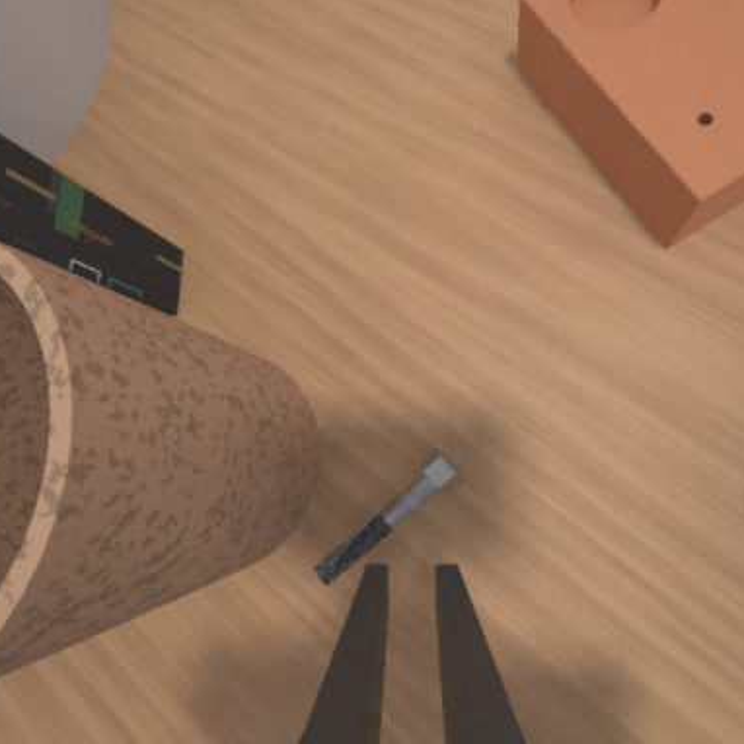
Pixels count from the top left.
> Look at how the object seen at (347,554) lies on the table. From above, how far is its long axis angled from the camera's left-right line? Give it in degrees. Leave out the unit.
39
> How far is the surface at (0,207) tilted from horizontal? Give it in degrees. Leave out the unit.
90
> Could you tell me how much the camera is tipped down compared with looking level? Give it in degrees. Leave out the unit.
71
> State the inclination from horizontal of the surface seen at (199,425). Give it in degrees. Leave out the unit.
89
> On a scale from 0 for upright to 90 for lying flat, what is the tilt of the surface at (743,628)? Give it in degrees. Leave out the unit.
90
